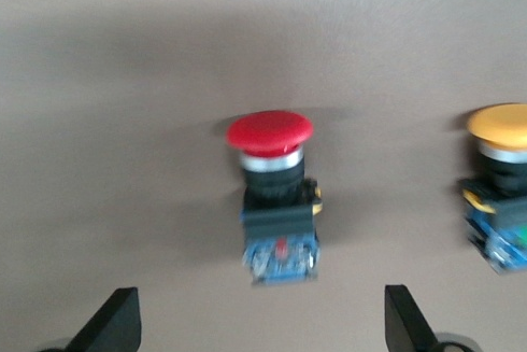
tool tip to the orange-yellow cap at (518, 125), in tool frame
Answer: Right 0.114 metres / up 0.064 metres / forward 0.029 metres
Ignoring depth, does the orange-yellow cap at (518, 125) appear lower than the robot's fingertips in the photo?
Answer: No
